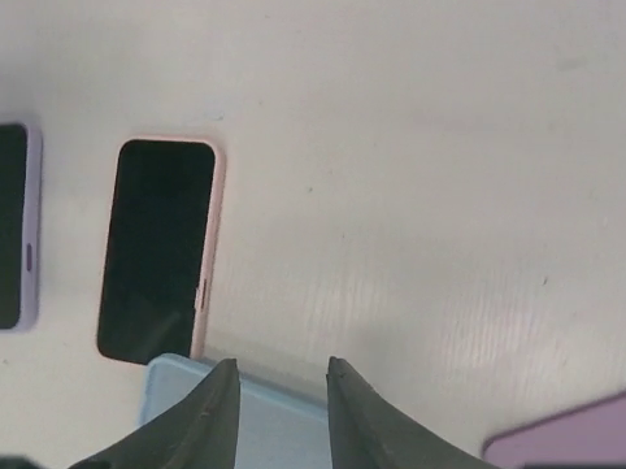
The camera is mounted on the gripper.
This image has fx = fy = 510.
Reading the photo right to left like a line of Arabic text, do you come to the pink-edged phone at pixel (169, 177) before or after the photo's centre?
after
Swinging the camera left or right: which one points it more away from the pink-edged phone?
right
